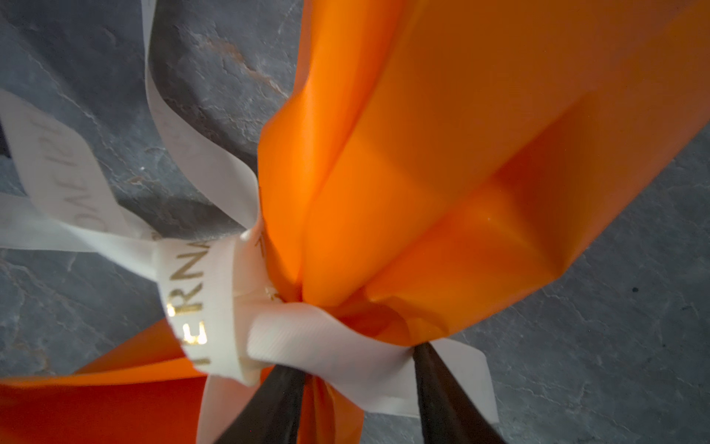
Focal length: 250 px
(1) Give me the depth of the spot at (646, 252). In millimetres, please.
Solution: 148 mm
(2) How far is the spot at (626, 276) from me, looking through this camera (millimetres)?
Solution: 149 mm
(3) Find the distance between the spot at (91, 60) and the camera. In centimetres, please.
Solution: 14.0 cm
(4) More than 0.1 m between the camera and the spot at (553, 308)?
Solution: yes
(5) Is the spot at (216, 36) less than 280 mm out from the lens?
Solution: yes
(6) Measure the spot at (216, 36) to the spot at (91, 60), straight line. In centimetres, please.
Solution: 7.2 cm
